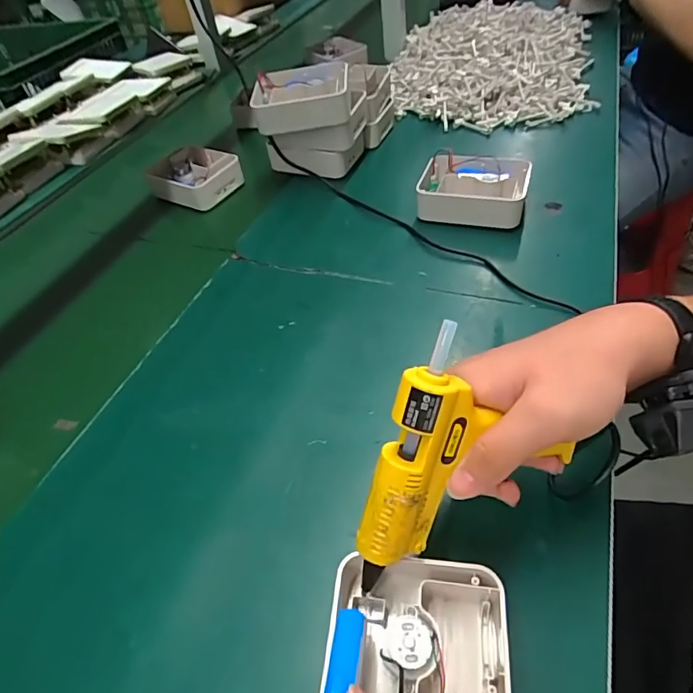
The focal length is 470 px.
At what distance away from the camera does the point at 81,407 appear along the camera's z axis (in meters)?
0.57

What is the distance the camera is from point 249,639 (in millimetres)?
309

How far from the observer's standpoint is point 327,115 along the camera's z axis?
607mm

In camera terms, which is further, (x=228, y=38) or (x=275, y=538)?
(x=228, y=38)

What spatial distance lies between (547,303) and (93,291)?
548 millimetres

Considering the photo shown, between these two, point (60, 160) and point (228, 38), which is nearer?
point (60, 160)

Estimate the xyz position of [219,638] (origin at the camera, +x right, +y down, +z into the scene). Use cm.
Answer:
(-8.4, 19.3, 31.0)

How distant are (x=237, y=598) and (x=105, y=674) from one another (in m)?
0.09

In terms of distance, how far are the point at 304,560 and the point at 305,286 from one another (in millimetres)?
300

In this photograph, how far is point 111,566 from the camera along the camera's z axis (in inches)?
13.70

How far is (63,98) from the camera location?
3.299 ft

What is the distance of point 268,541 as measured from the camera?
1.144ft

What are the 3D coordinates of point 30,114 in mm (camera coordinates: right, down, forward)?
(-658, -484, 976)

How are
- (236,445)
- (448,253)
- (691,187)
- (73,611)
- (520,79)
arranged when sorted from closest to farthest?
1. (73,611)
2. (236,445)
3. (448,253)
4. (520,79)
5. (691,187)

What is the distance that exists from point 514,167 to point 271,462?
1.522 ft

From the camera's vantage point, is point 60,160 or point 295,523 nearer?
point 295,523

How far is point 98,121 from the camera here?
2.909ft

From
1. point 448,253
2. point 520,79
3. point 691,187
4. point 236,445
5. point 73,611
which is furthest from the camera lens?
point 691,187

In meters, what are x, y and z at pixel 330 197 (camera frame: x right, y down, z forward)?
(-0.023, -0.211, 0.662)

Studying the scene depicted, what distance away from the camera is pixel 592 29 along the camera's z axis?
982mm

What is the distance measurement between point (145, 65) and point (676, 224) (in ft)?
4.47

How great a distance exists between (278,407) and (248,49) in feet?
3.86

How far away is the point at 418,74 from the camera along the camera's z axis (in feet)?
2.77
